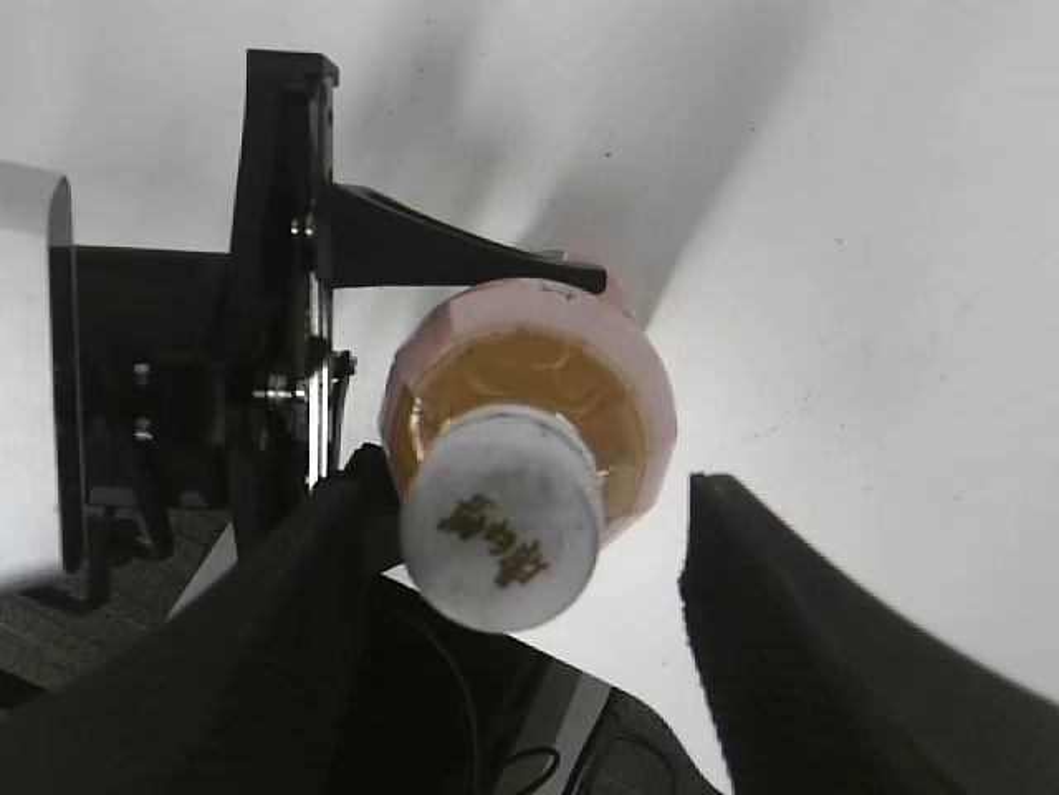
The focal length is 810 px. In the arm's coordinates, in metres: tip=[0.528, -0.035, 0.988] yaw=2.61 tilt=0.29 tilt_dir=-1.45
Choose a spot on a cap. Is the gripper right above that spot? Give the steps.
Cap: pixel (498, 517)
Spot straight below the gripper: (525, 537)
Error right in the picture ≈ -0.003 m
Error up in the picture ≈ 0.007 m
Picture right, in the arm's axes = (cos(yaw), sin(yaw)) = (cos(2.61), sin(2.61)) = (-0.862, 0.507)
Picture up, in the arm's axes = (-sin(yaw), cos(yaw)) = (-0.507, -0.862)
Move = error right * picture right + error up * picture up = -0.003 * (-0.862, 0.507) + 0.007 * (-0.507, -0.862) = (-0.001, -0.008) m
Target = tip + move = (0.528, -0.035) + (-0.001, -0.008) = (0.527, -0.043) m
Distance to move = sqrt((-0.001)^2 + (-0.008)^2) = 0.008 m
Lined up (within 0.02 m)? 0.008 < 0.02, so yes
